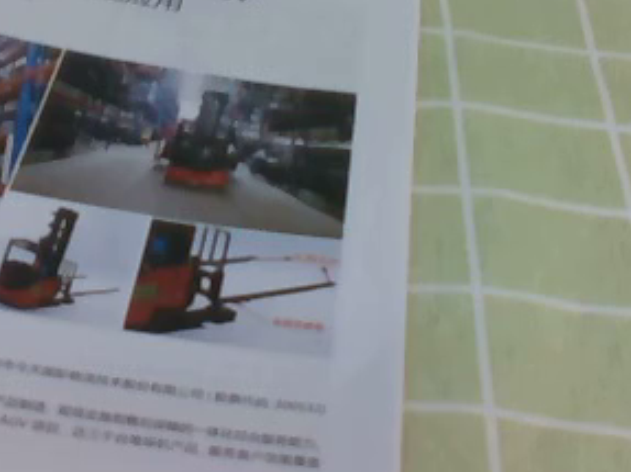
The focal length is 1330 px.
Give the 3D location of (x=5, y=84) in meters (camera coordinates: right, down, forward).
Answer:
(-0.088, -0.043, 0.377)

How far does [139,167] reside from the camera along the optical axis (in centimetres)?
35.8

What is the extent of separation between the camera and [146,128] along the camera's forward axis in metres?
0.371

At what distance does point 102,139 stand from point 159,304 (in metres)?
0.064

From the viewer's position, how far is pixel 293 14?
0.424m

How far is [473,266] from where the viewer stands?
0.351 m

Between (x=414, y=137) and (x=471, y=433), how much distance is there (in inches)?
4.23

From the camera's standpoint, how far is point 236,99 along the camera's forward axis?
0.387 metres

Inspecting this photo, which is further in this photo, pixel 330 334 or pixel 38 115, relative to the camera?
pixel 38 115

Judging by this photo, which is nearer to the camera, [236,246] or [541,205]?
[236,246]

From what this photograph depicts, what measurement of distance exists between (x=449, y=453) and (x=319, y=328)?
4.4cm

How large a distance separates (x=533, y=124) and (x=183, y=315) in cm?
13.6

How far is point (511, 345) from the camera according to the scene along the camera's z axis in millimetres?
331

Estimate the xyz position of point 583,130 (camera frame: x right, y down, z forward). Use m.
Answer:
(0.080, -0.032, 0.401)

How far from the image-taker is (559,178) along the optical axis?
383 mm

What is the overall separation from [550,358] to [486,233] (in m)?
0.045

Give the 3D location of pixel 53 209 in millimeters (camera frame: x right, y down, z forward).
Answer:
(-67, -7, 341)

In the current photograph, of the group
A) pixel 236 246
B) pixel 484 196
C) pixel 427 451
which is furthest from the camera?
pixel 484 196

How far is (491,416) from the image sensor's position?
1.030ft

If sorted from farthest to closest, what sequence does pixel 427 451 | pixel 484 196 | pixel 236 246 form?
pixel 484 196 → pixel 236 246 → pixel 427 451

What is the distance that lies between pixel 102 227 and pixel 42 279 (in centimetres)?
2.4

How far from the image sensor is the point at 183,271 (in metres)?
0.332

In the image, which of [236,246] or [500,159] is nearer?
[236,246]
